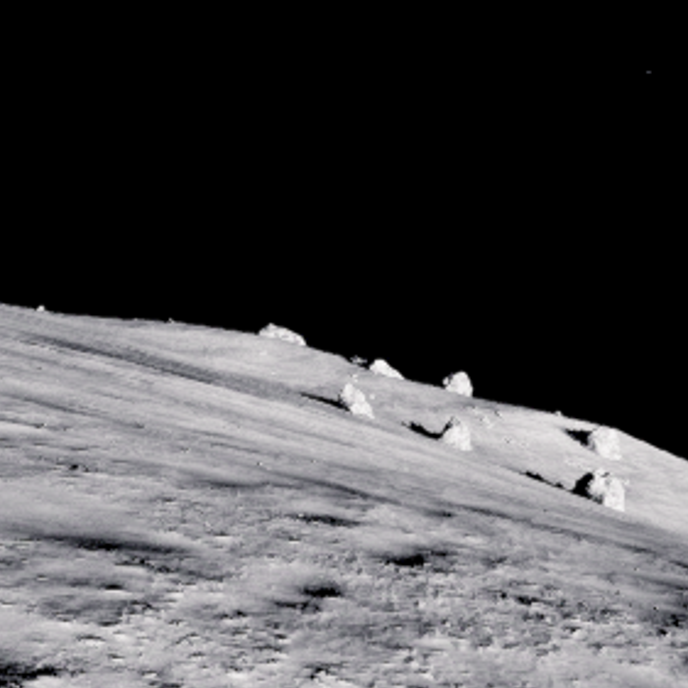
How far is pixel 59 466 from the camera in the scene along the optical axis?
679cm

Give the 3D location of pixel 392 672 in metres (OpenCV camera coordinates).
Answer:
(0.25, 1.66, 3.75)

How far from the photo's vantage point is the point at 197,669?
334 centimetres

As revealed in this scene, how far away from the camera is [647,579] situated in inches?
291

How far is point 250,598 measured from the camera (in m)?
4.41

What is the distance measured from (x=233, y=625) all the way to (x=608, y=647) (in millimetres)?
2553

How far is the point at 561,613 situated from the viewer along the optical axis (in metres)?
5.46

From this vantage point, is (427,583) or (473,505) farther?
(473,505)

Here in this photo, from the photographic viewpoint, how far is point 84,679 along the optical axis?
3.05 m

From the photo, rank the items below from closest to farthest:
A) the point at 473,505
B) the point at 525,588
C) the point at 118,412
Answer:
1. the point at 525,588
2. the point at 473,505
3. the point at 118,412

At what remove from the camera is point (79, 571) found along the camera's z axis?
4278 mm

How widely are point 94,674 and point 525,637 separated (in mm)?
2748

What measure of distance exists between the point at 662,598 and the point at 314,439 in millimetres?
8557

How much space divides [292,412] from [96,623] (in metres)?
15.3

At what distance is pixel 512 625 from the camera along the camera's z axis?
194 inches

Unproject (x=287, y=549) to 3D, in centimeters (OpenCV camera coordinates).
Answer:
(-40, 154, 561)

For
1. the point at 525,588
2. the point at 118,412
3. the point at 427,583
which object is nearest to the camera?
the point at 427,583

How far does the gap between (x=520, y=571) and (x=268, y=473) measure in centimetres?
312

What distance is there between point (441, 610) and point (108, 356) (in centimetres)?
1741

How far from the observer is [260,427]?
1394 centimetres

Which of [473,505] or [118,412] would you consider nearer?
[473,505]

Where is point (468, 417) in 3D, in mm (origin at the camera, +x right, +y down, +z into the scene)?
(11974, 7385, 72931)
